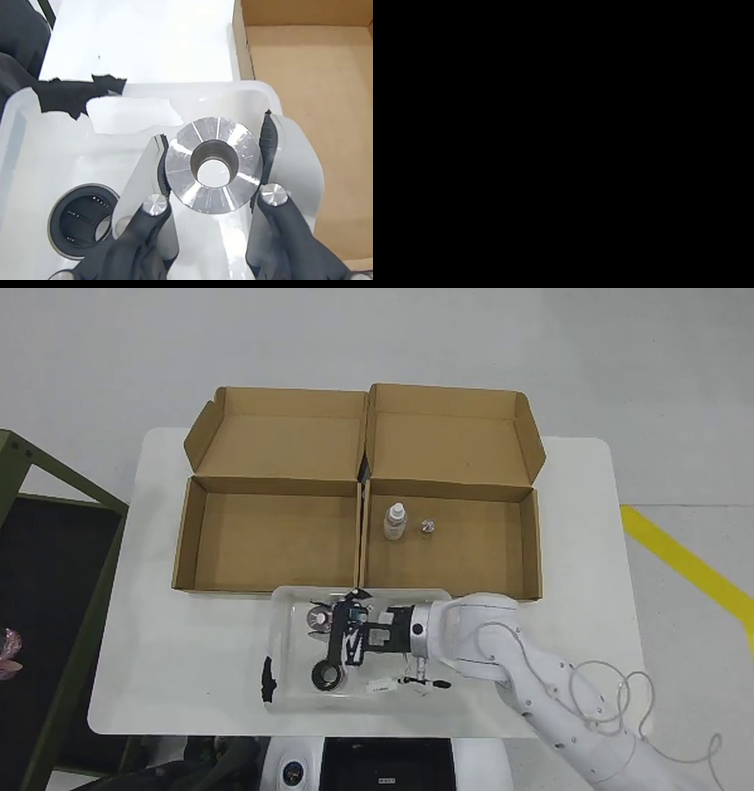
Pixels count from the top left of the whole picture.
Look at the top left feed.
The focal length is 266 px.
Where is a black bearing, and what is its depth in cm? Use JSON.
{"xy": [81, 216], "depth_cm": 19.3}
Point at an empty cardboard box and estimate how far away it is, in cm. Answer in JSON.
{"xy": [348, 122], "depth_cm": 30.7}
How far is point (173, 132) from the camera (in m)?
0.25
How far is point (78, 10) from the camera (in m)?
0.37
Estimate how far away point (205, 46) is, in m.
0.35
